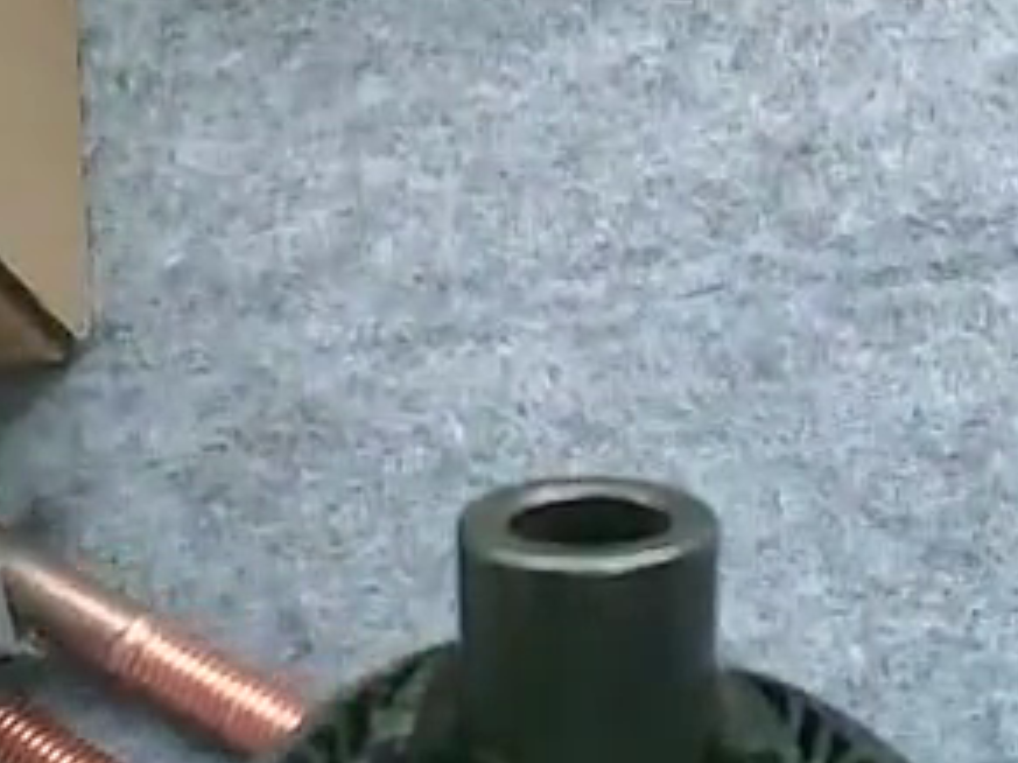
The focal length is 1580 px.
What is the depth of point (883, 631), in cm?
20.7
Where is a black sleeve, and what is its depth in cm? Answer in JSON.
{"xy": [589, 610], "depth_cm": 10.7}
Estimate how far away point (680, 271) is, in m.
0.226
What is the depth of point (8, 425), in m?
0.220
